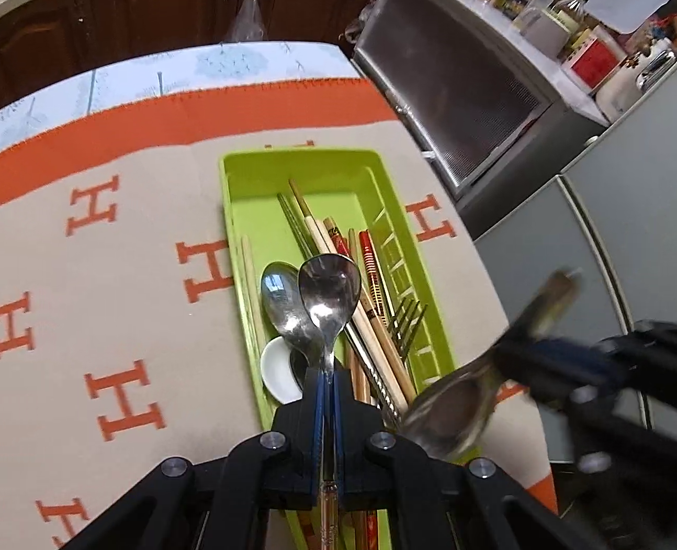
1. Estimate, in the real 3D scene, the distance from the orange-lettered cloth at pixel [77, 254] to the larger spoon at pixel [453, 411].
About 10 inches apart.
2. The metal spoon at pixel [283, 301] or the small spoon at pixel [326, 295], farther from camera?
The metal spoon is farther.
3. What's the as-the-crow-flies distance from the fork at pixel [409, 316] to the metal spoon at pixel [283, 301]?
Just about 3 inches.
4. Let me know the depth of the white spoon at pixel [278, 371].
That's 7 inches.
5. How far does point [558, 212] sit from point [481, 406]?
About 20 inches apart.
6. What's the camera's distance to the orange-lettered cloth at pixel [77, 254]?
Estimated at 7 inches.
